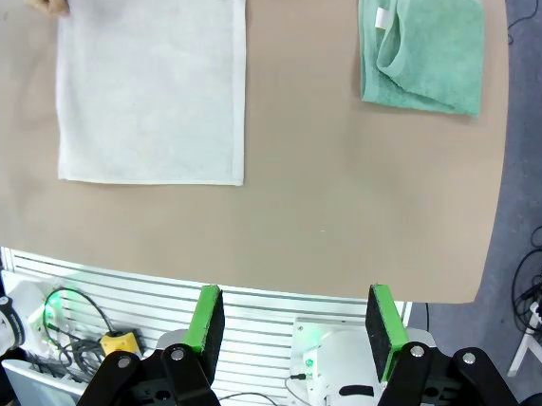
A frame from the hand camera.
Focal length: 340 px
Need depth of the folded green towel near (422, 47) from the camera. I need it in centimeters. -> That's 40.5 centimeters.
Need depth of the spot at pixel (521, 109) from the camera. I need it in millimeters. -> The camera is 1192 millimeters from the spot at pixel (521, 109).
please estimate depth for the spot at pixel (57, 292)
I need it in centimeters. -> Approximately 73.9 centimeters.
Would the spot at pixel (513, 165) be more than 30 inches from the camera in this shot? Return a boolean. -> True
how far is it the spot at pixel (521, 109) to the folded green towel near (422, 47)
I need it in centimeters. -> 120.9 centimeters or so.
